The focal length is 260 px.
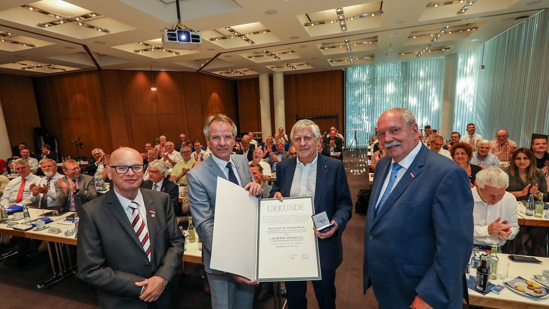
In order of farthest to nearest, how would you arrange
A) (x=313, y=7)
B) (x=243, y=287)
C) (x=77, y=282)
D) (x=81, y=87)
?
(x=81, y=87), (x=313, y=7), (x=77, y=282), (x=243, y=287)

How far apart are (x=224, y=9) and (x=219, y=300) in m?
5.58

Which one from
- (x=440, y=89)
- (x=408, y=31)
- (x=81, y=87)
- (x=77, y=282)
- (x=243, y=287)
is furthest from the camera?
(x=440, y=89)

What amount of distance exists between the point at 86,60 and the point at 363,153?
43.0ft

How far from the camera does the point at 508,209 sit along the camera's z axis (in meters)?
2.56

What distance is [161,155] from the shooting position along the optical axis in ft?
28.3

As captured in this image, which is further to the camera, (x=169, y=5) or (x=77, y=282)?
(x=169, y=5)

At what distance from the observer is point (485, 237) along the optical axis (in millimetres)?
2498

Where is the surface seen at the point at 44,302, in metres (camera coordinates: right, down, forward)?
(-2.99, 1.92, 3.36)

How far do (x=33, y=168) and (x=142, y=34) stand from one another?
5.43m

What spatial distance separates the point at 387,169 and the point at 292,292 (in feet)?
4.50

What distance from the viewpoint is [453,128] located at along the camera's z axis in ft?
40.3

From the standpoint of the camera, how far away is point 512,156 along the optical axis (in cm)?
408

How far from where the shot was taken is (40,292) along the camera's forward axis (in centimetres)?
358

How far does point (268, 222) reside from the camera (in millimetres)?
1893

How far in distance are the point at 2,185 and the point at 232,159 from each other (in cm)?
658

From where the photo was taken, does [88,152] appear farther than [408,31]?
Yes

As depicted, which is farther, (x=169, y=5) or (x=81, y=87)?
(x=81, y=87)

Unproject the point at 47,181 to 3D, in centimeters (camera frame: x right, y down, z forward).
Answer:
(-409, 49, 466)

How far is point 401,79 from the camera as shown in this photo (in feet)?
46.1

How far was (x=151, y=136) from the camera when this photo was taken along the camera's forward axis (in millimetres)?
11977

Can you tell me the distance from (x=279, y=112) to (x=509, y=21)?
31.6 feet

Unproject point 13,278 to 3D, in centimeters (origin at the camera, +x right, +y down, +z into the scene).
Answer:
(-393, 187, 390)
